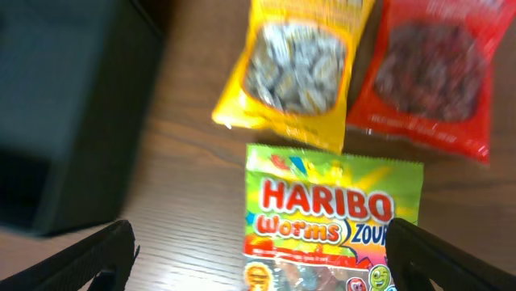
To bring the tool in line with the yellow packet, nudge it right.
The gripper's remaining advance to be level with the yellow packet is 14.4cm.
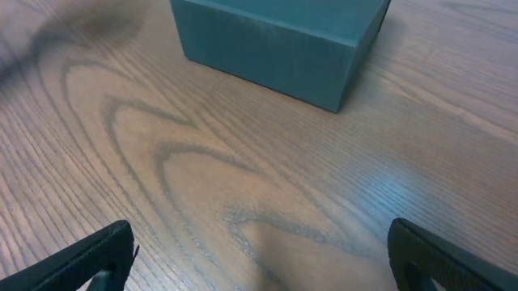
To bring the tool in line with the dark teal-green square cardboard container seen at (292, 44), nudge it right.
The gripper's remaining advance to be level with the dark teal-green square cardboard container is 17.9cm.
